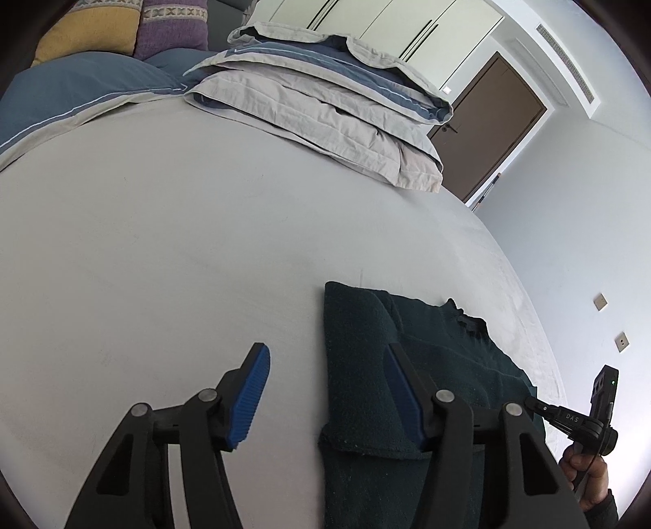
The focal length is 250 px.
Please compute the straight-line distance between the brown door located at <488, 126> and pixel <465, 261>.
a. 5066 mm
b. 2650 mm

b

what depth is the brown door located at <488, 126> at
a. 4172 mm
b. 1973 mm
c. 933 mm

b

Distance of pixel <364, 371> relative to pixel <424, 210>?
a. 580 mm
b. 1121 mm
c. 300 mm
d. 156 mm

a

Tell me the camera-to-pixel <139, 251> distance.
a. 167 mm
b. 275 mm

a

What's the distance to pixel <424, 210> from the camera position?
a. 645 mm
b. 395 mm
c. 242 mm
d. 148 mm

a

